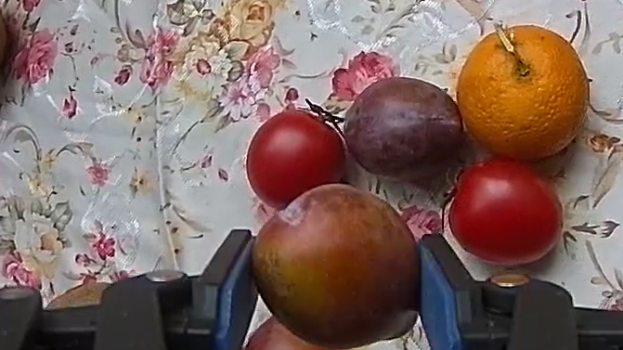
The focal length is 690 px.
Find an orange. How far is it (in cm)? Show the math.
Pixel: (520, 85)
Endpoints: (510, 157), (535, 25)
Apparent span = √((535 - 510)² + (157 - 25)²) = 134 px
Real span ≈ 4.2 cm
Distance = focal length · real span / apparent span = 690 · 4.2 / 134 = 21.6 cm
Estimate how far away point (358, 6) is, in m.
0.259
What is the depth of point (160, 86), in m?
0.281
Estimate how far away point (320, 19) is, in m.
0.264
